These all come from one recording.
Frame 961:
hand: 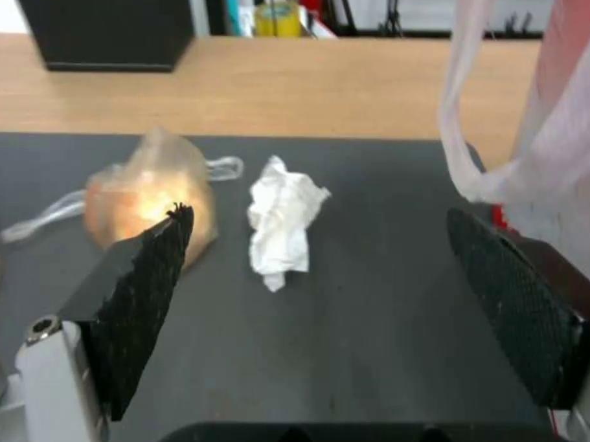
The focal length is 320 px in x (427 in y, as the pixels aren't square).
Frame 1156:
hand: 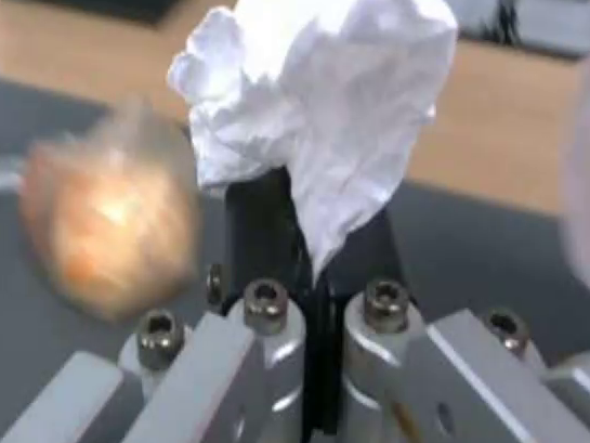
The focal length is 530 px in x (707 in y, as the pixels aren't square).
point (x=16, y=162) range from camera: 13.5 in.
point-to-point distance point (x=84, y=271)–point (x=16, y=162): 5.2 in.
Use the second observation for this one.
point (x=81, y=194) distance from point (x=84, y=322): 2.1 in.
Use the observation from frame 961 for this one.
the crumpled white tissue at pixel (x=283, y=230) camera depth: 9.6 in.
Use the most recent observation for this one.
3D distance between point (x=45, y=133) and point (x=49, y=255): 5.4 in.
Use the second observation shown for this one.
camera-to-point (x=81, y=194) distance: 10.0 in.
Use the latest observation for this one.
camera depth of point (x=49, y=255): 10.3 in.
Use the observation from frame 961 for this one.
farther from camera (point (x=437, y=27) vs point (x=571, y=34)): Point (x=437, y=27).
